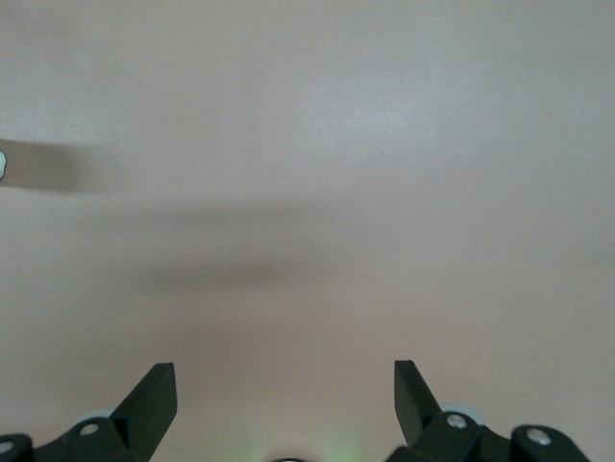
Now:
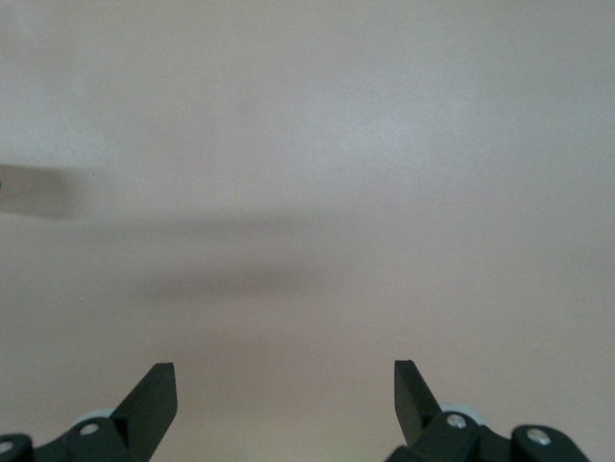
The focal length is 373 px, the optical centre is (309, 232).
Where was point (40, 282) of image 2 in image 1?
[47, 258]
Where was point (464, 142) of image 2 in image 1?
[470, 121]
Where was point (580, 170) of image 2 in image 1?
[587, 151]
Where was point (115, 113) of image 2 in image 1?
[120, 88]
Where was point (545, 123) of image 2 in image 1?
[553, 102]
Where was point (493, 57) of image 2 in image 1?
[502, 34]
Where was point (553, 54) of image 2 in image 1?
[563, 31]
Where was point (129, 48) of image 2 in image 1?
[133, 22]
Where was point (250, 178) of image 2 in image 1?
[255, 156]
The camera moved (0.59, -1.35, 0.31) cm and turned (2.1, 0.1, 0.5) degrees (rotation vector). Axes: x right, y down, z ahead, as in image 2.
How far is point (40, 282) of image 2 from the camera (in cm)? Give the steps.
Match in image 1: (47, 258)
Lens distortion: small
Corrected for the turn = (47, 258) rotated by (-2.1, -0.1, -0.5) degrees = (45, 274)
Disparity in y = 274 - 282 = -8 px, too small to triangulate
Depth ~ 62.7 cm
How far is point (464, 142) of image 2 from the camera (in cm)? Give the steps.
Match in image 1: (470, 121)
Lens distortion: small
Corrected for the turn = (470, 121) rotated by (-2.1, -0.1, -0.5) degrees = (467, 134)
Disparity in y = 134 - 142 = -8 px, too small to triangulate
Depth ~ 58.0 cm
